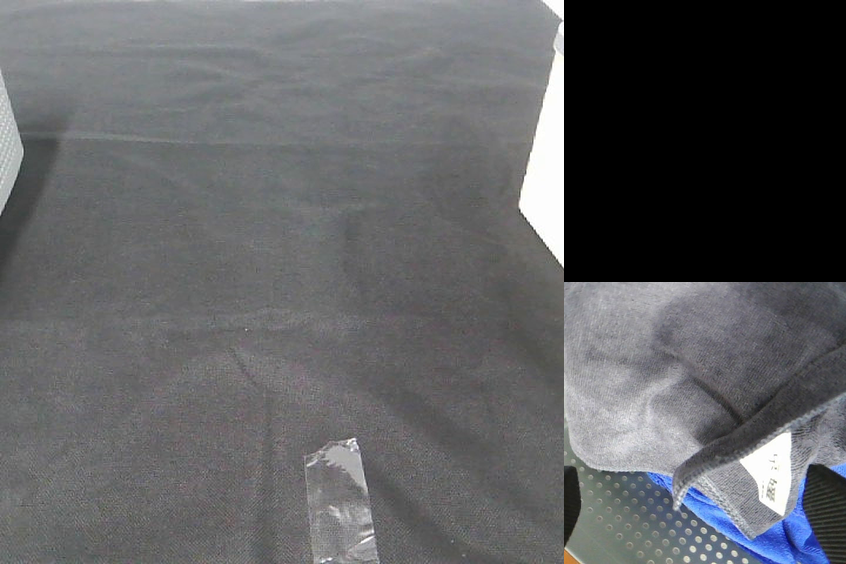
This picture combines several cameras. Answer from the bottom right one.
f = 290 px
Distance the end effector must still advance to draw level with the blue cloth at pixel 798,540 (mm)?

90 mm.

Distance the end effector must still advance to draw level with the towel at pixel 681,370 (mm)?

67 mm.

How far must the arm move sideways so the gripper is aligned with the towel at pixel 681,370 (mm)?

Left 5 mm.

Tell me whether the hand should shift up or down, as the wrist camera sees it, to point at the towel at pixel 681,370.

Up.

